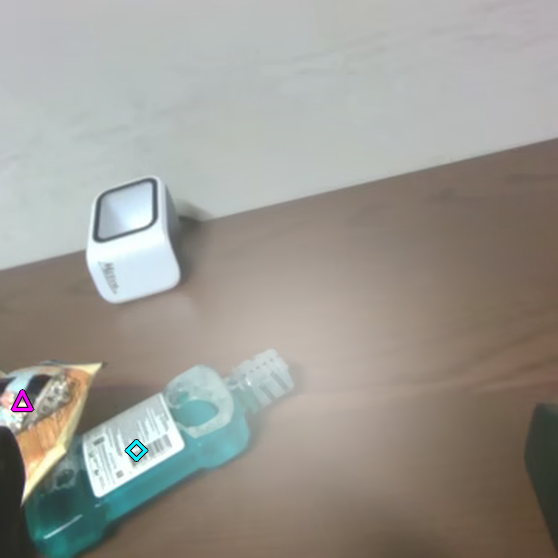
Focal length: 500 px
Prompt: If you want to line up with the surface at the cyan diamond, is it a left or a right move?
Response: left

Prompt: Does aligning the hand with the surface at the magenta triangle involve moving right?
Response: nope

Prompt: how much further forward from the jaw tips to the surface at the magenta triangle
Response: about 17.0 centimetres

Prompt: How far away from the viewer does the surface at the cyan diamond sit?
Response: about 28.4 centimetres

